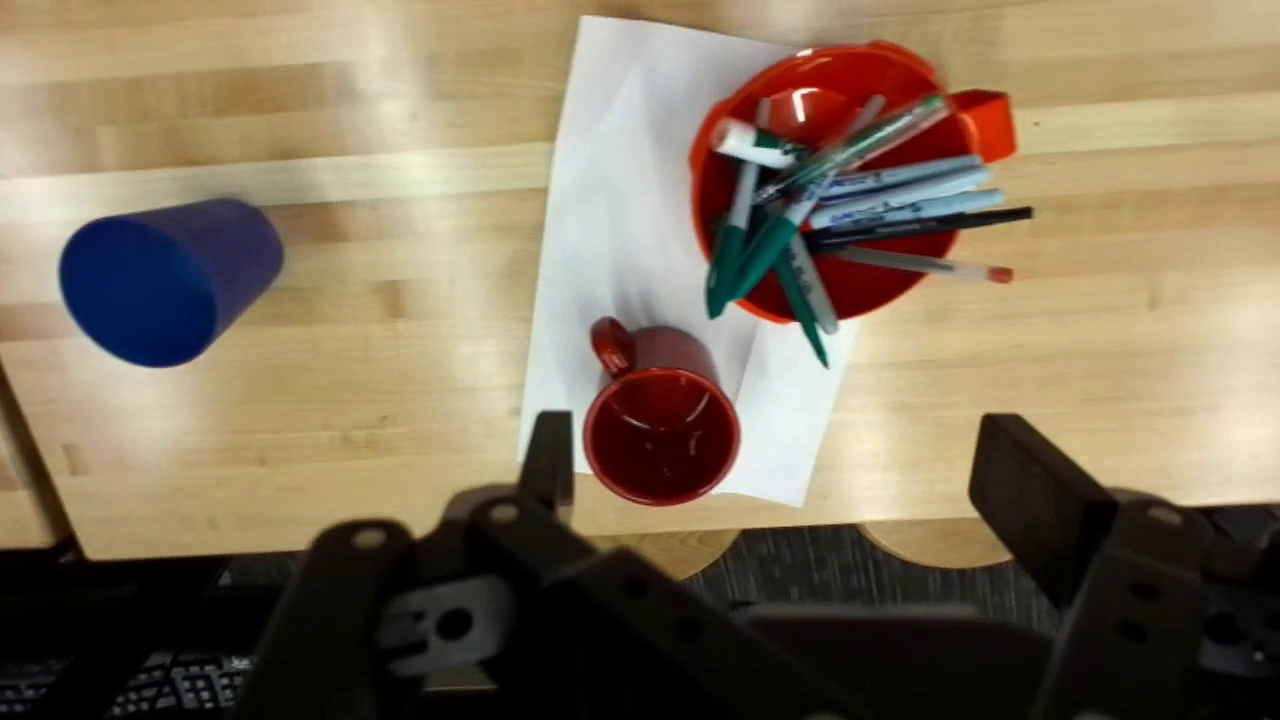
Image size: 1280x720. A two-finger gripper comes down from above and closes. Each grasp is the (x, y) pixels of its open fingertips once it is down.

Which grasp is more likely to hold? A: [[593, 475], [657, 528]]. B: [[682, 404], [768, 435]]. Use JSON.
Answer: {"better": "B", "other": "slips"}

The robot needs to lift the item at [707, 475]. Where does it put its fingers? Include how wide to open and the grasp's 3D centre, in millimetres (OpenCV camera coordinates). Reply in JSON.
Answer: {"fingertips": [[583, 386], [734, 371]], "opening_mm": 90, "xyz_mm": [10, 10, 433]}

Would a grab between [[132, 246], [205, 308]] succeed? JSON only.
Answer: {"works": false, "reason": "misses"}

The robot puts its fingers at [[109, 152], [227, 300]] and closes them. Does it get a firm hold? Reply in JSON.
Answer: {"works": false, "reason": "finger_hits_object"}

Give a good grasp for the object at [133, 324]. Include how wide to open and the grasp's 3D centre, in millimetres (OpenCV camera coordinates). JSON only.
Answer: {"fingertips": [[107, 205], [218, 351]], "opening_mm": 90, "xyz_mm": [-257, -44, 395]}

